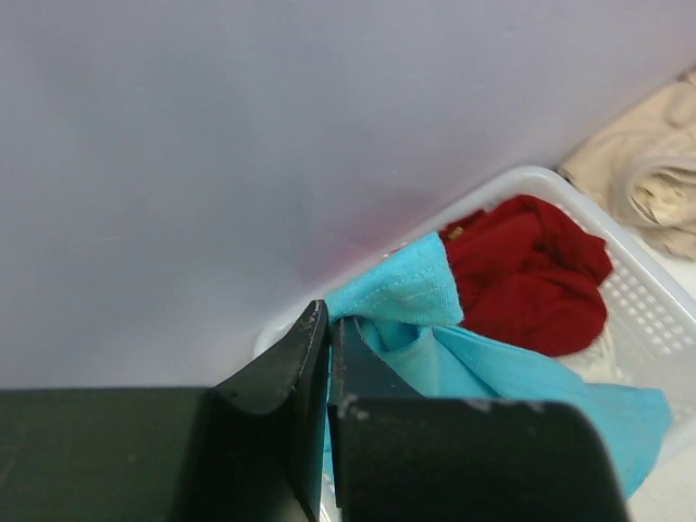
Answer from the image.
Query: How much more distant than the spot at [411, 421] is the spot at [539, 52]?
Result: 28.1 cm
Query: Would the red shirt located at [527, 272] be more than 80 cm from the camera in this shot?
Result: nope
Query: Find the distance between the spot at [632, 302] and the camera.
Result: 38.2 cm
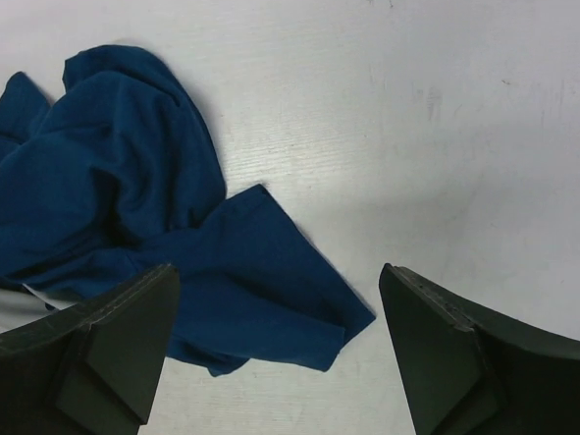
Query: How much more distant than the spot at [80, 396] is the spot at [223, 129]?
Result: 25.1 cm
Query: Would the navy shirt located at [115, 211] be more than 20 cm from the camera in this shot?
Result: yep
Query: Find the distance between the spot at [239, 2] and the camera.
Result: 31.2 cm
